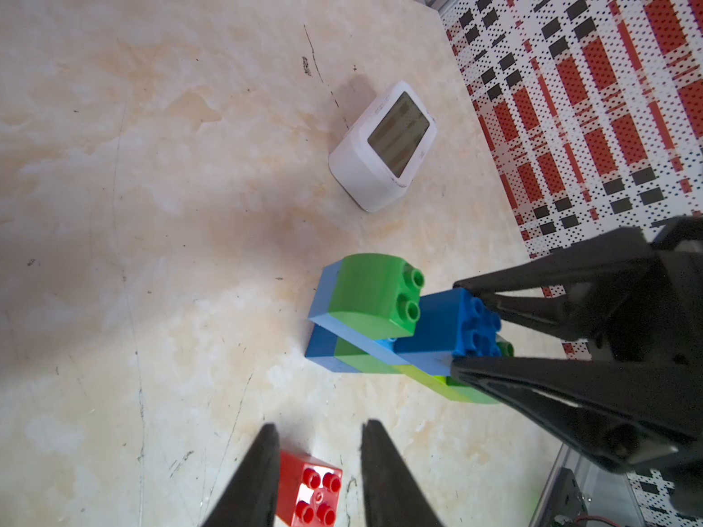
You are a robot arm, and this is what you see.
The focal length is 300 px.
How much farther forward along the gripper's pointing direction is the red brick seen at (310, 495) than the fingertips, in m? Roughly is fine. 0.04 metres
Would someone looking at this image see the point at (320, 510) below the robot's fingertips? yes
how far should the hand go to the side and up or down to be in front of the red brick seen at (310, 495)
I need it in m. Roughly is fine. 0.00 metres to the left / 0.11 metres down
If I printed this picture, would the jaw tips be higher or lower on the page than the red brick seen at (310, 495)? higher
